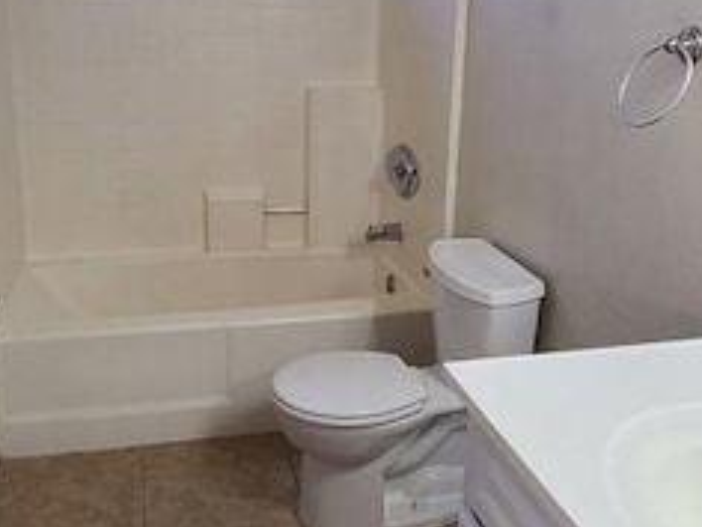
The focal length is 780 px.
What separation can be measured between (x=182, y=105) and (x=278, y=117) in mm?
374

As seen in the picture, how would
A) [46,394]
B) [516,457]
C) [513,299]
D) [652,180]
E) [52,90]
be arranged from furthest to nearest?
1. [52,90]
2. [46,394]
3. [513,299]
4. [652,180]
5. [516,457]

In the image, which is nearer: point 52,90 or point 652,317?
point 652,317

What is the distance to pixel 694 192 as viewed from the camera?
1.43m

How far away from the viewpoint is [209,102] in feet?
9.73

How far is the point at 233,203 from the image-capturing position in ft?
10.1

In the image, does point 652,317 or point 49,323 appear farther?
point 49,323

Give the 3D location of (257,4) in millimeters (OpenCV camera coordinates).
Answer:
(-361, -989, 2894)

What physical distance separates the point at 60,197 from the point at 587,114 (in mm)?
2029

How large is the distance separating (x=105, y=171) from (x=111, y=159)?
2.0 inches

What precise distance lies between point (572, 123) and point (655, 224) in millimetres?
353

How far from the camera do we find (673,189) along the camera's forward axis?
4.86 feet

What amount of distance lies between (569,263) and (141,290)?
5.84 feet

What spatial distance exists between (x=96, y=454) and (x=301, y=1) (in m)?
1.77

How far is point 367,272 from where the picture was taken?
3.13 metres

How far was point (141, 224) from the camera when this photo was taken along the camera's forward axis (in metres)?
3.05

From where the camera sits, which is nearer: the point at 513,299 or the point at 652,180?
the point at 652,180

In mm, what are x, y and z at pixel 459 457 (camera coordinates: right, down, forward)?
(284, 507, 2147)

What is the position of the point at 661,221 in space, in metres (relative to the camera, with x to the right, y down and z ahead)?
(0.59, -0.09, 1.52)

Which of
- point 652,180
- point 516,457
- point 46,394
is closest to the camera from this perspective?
point 516,457

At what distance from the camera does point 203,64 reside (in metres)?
2.92

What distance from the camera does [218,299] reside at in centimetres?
309

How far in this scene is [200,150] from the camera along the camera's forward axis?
3.02 m
